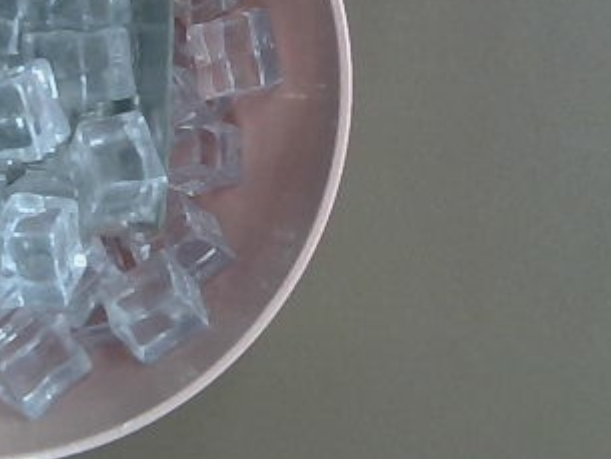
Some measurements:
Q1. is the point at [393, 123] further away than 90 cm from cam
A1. no

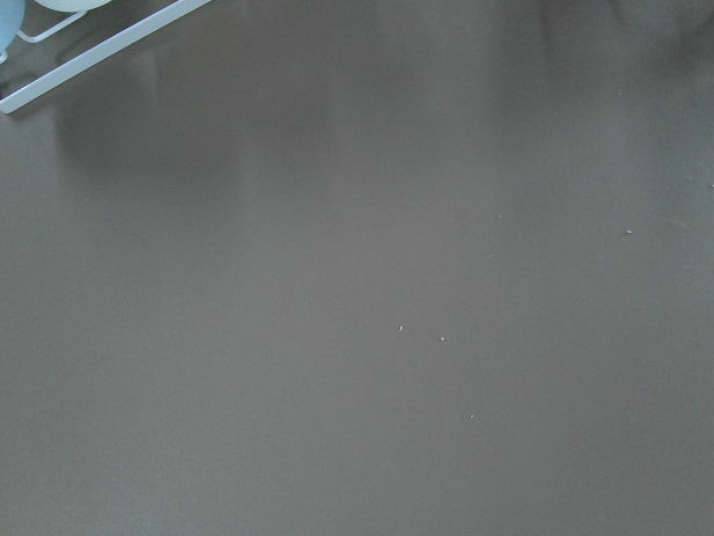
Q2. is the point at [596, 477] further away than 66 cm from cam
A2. no

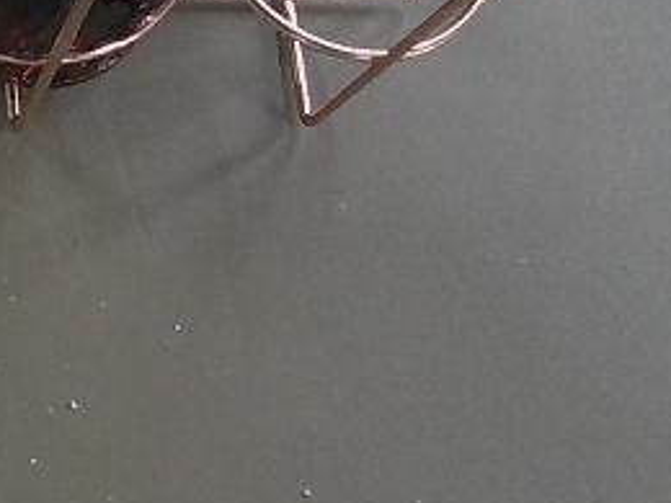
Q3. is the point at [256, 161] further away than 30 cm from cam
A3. yes

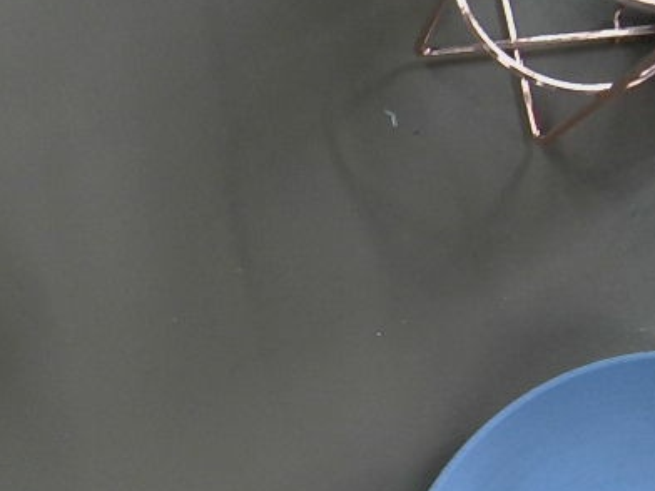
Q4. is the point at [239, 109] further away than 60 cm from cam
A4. no

